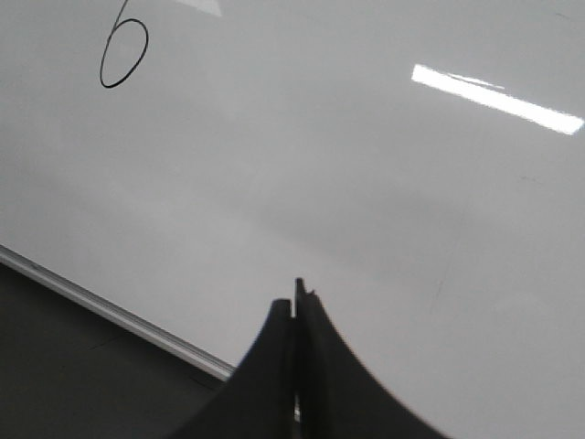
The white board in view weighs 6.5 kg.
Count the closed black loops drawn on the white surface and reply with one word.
One

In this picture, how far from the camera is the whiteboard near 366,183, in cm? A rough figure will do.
About 34 cm.

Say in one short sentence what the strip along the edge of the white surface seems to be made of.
The edge strip seems to be made of metal.

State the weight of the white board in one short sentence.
The white board weighs 6.5 kg.

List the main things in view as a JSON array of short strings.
["white glossy board", "black drawn loop", "metallic edge strip", "dark gripper", "dark surface", "bright light reflection"]

